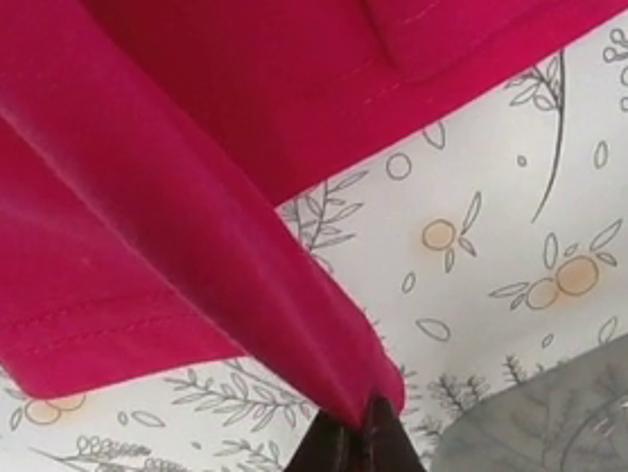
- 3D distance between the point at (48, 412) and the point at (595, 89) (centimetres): 14.8
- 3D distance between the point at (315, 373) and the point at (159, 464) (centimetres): 11.3
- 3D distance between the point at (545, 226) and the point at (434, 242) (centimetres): 2.8
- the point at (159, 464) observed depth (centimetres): 23.4
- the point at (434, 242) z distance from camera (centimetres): 21.0
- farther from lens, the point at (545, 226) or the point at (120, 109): point at (545, 226)
